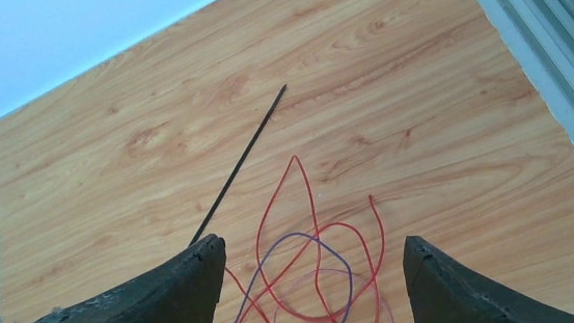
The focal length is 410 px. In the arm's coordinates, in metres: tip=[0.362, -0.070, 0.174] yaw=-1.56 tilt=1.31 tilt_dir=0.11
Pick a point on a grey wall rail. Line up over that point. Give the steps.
Grey wall rail: pixel (567, 80)
Going straight down, the gripper lands at: (384, 307)
Error right in the image ≈ 0.153 m
Error up in the image ≈ 0.165 m
Image right, in the arm's axes = (cos(yaw), sin(yaw)) = (cos(-1.56), sin(-1.56)) = (0.011, -1.000)
Image up, in the arm's axes = (-sin(yaw), cos(yaw)) = (1.000, 0.011)
Move = error right × image right + error up × image up = 0.153 × (0.011, -1.000) + 0.165 × (1.000, 0.011) = (0.167, -0.151) m
Target = tip + move = (0.362, -0.070) + (0.167, -0.151) = (0.529, -0.221) m
Distance to move = √(0.167² + (-0.151)²) = 0.225 m
Lined up before the move (within 0.02 m)? 0.225 ≥ 0.02, so no
